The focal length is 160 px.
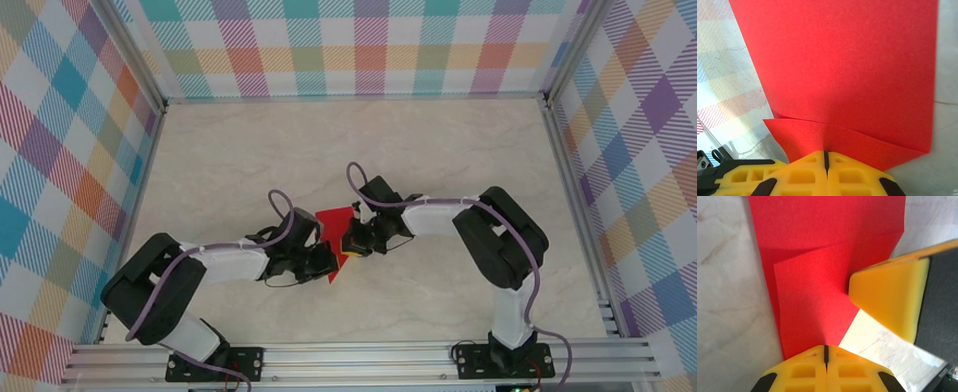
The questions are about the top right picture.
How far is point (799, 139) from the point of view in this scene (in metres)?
0.100

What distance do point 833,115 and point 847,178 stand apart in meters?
0.028

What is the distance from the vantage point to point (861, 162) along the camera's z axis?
0.075 m

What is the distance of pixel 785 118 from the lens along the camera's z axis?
0.101 m

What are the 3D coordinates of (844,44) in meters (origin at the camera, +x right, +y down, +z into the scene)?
(0.006, -0.018, 0.055)

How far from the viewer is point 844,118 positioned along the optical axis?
0.069 m

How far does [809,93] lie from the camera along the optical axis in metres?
0.076

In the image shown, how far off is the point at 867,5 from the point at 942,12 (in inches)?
0.76

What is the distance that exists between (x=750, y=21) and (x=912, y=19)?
0.239 feet

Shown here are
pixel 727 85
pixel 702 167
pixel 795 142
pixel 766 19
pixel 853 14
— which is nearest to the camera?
pixel 853 14

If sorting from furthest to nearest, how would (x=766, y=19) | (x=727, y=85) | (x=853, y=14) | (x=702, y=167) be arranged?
(x=727, y=85), (x=702, y=167), (x=766, y=19), (x=853, y=14)

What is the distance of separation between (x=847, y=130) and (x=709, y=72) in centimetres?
20.1

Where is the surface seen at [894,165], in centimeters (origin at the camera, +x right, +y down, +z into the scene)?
(2.6, 2.6, 6.4)

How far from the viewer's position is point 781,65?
3.11 inches

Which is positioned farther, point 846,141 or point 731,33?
point 731,33

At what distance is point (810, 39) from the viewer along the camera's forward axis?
6.2 centimetres

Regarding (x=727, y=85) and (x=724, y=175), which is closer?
(x=724, y=175)

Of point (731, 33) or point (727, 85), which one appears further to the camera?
point (727, 85)

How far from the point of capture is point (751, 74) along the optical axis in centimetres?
11.9

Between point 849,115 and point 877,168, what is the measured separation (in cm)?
2.7

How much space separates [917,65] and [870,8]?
2.1 cm

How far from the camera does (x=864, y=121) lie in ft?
0.207

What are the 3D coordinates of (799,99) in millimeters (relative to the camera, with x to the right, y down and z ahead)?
(-14, 1, 83)
